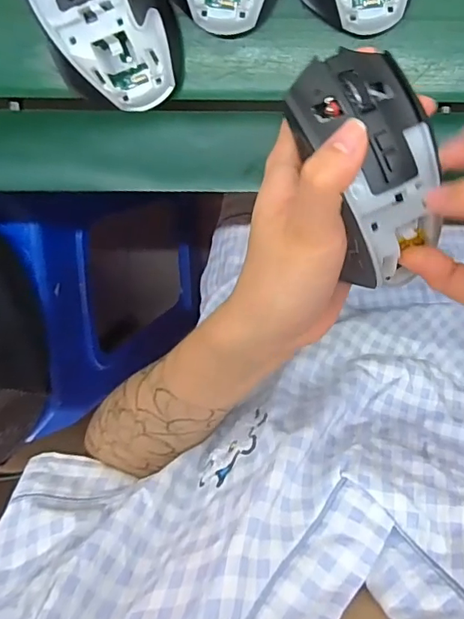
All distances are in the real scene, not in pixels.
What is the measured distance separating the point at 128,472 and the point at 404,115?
0.961 ft

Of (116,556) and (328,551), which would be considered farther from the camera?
(116,556)

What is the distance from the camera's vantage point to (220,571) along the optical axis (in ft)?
0.781

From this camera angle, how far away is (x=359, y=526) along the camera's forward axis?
25.8 cm

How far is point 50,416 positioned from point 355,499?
442 millimetres

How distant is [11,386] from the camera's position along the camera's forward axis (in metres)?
0.566

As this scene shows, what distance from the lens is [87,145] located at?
30.9 cm

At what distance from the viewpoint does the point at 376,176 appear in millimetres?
187

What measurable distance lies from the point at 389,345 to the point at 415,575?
0.191m

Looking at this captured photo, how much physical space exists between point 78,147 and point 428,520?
0.292 meters

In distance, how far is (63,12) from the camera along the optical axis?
0.848ft

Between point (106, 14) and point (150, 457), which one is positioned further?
point (150, 457)

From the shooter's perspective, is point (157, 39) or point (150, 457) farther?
point (150, 457)

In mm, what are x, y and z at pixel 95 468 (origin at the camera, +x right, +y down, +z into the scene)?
(-81, 96, 372)

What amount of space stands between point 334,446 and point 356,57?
0.229 meters

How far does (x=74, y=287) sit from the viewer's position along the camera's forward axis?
62.9cm

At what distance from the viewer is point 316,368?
371 mm

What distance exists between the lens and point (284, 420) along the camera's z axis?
0.312 m

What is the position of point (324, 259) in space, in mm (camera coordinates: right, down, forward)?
(40, -22, 195)

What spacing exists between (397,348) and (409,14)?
0.882ft

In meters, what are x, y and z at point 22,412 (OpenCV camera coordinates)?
(-0.201, 0.091, 0.587)
